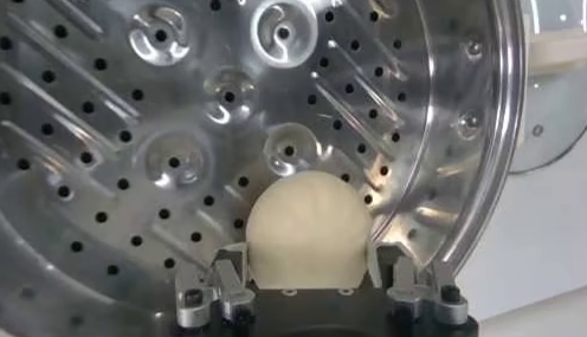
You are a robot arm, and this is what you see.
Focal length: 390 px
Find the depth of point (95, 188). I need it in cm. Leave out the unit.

22.4

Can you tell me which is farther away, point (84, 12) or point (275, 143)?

point (275, 143)

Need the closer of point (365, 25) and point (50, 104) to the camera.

point (50, 104)

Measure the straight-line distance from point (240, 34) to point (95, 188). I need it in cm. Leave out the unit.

12.4

